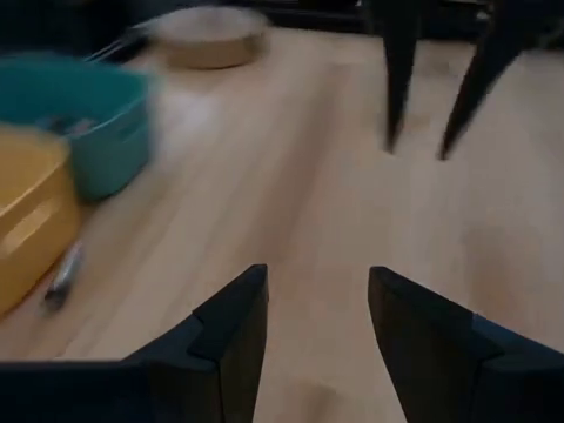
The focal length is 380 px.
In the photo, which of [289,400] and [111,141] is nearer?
[289,400]

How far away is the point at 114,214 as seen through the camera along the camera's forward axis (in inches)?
10.75

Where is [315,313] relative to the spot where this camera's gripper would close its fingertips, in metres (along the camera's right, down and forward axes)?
(0.009, 0.037, 0.104)

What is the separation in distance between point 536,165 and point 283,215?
221 millimetres

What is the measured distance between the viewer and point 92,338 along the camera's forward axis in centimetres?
20.1

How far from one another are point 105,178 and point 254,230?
0.11m

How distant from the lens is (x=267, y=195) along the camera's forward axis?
288mm

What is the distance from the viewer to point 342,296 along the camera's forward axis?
0.22m

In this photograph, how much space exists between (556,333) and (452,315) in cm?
17.9

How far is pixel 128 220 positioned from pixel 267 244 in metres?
0.10

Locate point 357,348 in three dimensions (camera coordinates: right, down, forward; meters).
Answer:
(0.039, 0.071, 0.197)

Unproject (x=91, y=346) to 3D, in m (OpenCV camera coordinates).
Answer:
(-0.101, 0.071, 0.198)

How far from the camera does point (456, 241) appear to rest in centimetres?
25.2

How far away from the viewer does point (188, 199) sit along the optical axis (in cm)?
28.5

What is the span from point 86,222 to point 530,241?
30.5 cm

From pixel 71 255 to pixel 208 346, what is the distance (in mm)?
221

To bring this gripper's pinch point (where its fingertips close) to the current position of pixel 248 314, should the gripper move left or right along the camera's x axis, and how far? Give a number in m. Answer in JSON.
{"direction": "left", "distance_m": 0.017}

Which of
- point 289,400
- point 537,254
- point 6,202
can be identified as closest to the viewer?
point 289,400

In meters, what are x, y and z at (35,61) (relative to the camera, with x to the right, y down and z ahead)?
(-0.209, -0.127, 0.321)

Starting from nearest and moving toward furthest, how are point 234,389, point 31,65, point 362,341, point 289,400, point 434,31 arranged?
point 234,389, point 289,400, point 362,341, point 31,65, point 434,31

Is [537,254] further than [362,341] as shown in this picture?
Yes

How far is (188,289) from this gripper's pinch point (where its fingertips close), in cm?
13.5

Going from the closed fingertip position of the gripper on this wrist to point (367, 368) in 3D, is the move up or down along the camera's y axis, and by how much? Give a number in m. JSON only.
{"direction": "down", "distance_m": 0.058}

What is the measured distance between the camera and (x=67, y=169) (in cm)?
22.7

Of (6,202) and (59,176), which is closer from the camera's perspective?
(59,176)

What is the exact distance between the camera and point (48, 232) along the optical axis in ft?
0.72

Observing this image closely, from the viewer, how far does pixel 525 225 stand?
263 mm
